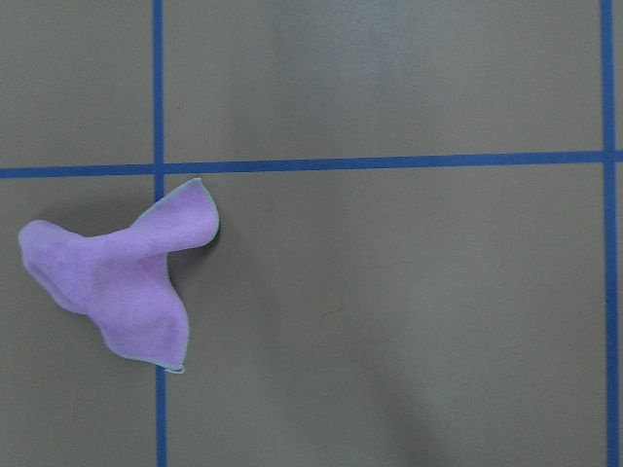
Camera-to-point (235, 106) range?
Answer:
Roughly 41.8 centimeters.
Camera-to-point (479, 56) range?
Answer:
Roughly 39.3 centimeters.
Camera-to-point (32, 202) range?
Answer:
Roughly 44.2 centimeters.
